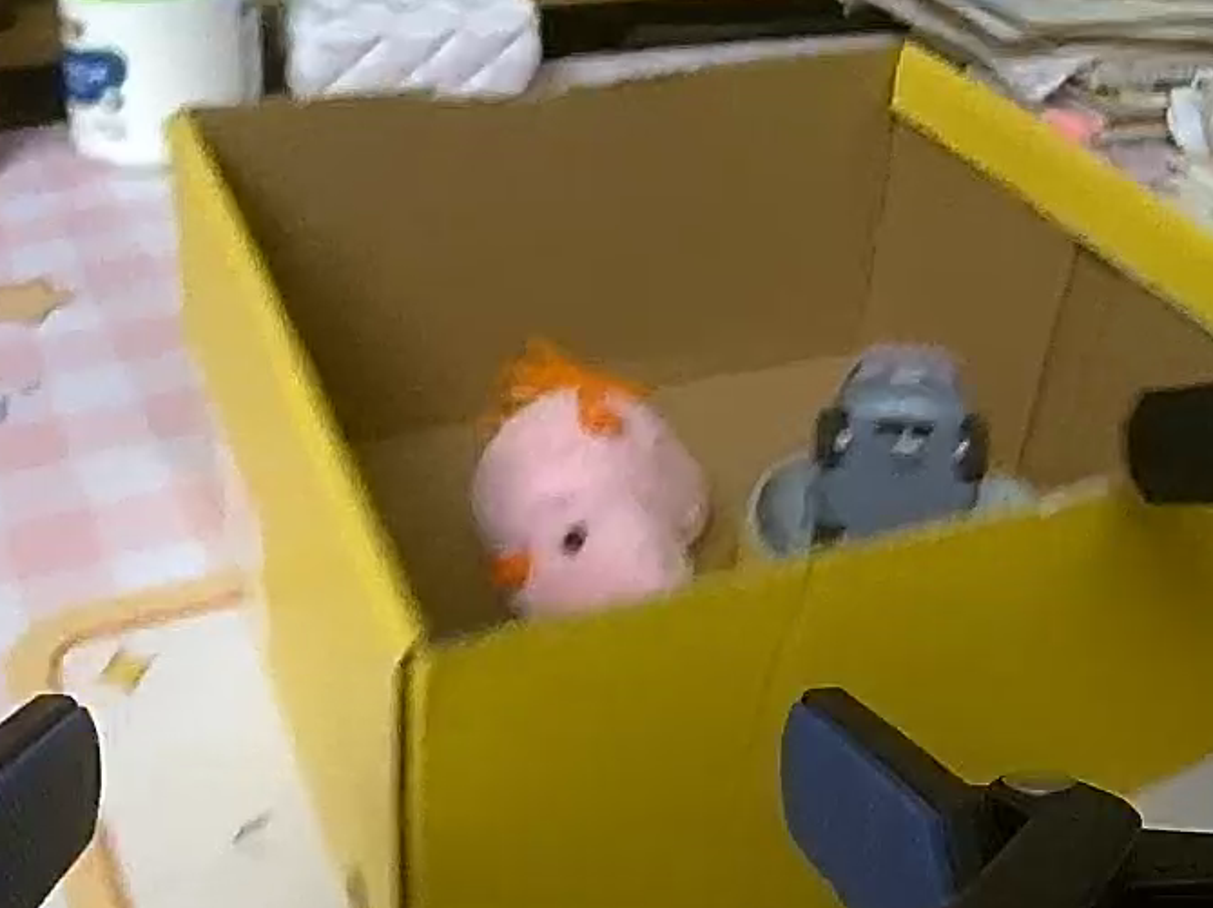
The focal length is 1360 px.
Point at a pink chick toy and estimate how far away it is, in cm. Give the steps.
Pixel: (586, 508)
Endpoints: (472, 492), (704, 492)
Apparent size = 704 - 472 = 232 px
Real size ≈ 6.2 cm
Distance from the camera = focal length × real size / apparent size = 1360 × 6.2 / 232 = 36.3 cm
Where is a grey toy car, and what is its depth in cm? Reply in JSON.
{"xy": [894, 435], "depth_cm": 31.1}
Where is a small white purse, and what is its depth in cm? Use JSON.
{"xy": [414, 28], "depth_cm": 64.5}
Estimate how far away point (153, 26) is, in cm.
57.1
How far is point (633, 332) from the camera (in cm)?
44.6
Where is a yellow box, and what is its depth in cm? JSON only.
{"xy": [622, 771], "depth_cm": 21.8}
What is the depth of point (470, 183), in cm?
39.6
